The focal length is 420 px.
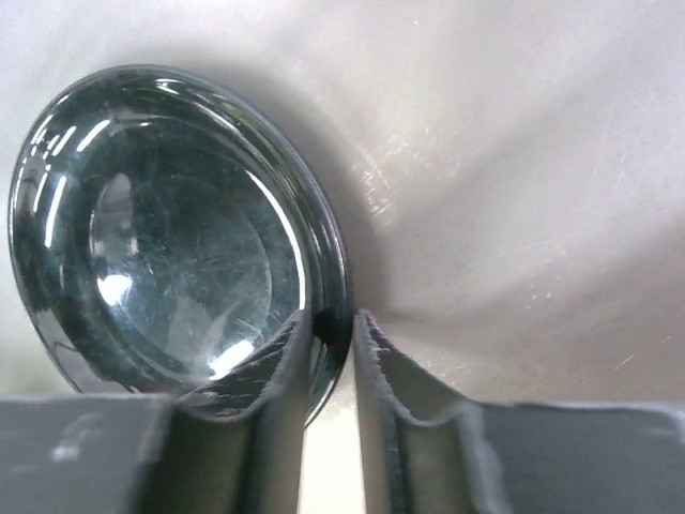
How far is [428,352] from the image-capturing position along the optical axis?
0.475 feet

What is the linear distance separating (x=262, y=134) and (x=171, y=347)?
9.4 cm

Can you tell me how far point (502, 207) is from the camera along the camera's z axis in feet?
0.411

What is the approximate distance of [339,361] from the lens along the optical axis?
0.148 metres

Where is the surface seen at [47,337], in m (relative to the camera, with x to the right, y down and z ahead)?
(-0.132, 0.034, 0.185)

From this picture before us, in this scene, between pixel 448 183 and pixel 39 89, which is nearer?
pixel 448 183

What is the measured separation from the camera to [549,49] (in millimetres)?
111

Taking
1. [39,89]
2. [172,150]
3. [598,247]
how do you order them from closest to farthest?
1. [598,247]
2. [172,150]
3. [39,89]

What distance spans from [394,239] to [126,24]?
0.123 m

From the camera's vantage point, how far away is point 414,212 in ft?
0.439

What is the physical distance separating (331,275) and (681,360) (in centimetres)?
10.7

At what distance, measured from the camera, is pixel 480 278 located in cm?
13.3

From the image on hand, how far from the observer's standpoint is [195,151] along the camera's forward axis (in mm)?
144

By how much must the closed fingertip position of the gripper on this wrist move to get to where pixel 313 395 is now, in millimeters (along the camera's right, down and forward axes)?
(-7, 30, 8)

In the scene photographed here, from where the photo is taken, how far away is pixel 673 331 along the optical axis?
119mm

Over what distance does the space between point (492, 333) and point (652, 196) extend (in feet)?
0.193

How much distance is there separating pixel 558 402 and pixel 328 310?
3.18 inches

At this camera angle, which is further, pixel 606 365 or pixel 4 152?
pixel 4 152

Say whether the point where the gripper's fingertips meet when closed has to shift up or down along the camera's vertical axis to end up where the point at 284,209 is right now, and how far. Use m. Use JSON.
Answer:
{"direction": "up", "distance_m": 0.037}

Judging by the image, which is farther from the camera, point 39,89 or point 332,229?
point 39,89

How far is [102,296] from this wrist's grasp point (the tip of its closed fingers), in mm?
101

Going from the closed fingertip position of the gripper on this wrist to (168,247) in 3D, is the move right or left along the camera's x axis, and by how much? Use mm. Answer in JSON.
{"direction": "left", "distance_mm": 62}

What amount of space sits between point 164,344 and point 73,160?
0.263 feet

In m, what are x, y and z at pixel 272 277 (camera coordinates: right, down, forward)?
(-0.025, 0.006, 0.147)

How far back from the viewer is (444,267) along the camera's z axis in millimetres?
135

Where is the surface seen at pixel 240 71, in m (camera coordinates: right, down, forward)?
(-0.034, -0.064, 0.140)

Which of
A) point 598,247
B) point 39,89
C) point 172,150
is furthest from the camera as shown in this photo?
point 39,89
